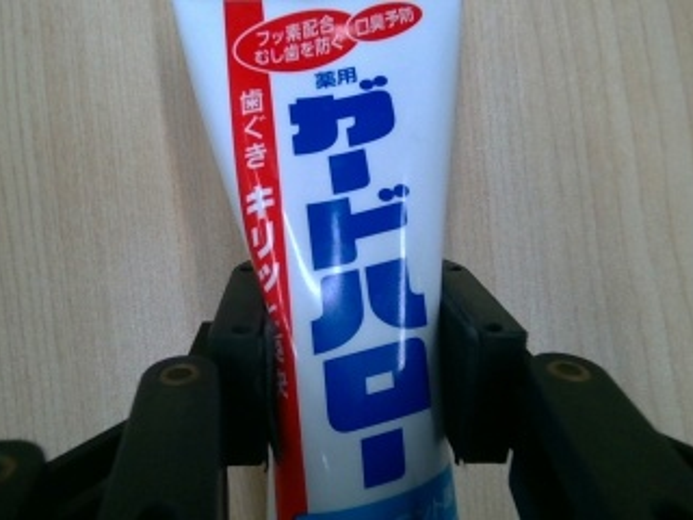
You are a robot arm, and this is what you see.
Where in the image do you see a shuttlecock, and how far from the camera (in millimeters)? No shuttlecock visible
From this vantage point, how far off is pixel (16,321) (millimeters)? Number only. 108
the depth at pixel (635,367) (millimeters)? Number only. 126
